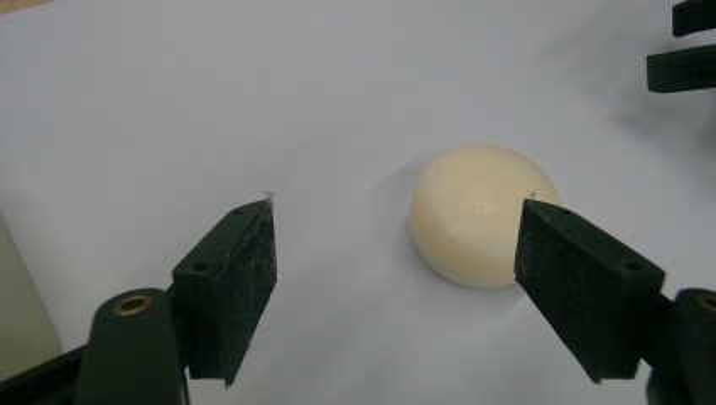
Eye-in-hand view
Work out whether the spot at 232,267 or the counter at 210,102 is the more distant one. Answer in JSON.
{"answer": "counter at 210,102"}
For the spot at 299,247 and the spot at 448,385, how much farther from the camera is the first, in centimeters? Answer in JSON.
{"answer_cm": 3.1}
How far is the counter at 210,102 located from the cream puck at 482,210, in centimeters? Answer in JSON.
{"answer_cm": 17.9}
